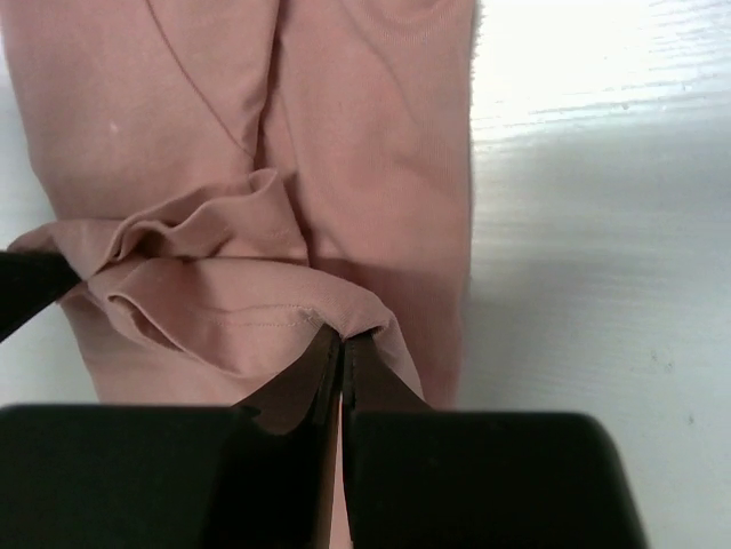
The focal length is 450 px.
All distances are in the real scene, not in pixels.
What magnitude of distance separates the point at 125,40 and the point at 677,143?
216mm

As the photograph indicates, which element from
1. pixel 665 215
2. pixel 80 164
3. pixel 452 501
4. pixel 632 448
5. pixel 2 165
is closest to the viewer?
pixel 452 501

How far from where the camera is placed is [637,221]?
0.15 metres

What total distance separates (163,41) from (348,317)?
14.2 centimetres

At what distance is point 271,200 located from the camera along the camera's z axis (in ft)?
0.57

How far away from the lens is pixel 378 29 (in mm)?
156

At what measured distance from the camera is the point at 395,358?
14.6cm

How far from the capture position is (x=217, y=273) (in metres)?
0.18

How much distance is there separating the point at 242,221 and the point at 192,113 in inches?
2.06

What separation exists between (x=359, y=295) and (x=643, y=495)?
149 mm

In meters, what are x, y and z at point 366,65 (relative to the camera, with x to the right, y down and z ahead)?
(0.000, -0.079, 0.163)

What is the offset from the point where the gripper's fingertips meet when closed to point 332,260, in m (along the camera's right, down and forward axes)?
(-0.007, -0.025, 0.037)

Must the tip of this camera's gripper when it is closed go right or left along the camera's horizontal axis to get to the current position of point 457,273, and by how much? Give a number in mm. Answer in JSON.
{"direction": "right", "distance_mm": 43}

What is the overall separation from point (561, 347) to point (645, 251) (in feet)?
0.15

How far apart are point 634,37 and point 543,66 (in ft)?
0.09

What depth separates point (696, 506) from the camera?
0.17 m

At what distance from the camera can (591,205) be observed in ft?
0.52

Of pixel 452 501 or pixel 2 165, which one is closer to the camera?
pixel 452 501

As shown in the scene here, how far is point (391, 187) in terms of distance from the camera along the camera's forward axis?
172 millimetres

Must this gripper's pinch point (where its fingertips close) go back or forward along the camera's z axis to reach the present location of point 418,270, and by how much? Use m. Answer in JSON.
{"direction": "forward", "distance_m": 0.029}

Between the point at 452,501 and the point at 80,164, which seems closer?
the point at 452,501

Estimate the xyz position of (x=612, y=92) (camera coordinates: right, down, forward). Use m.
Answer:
(0.081, -0.062, 0.146)

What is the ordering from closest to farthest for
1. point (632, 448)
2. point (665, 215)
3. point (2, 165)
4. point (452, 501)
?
point (452, 501), point (665, 215), point (632, 448), point (2, 165)

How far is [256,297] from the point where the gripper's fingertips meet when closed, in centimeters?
3.8

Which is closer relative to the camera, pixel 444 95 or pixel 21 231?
pixel 444 95

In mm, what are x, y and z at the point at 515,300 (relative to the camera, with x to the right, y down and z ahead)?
(60, 7, 178)

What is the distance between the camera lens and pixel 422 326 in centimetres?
18.6
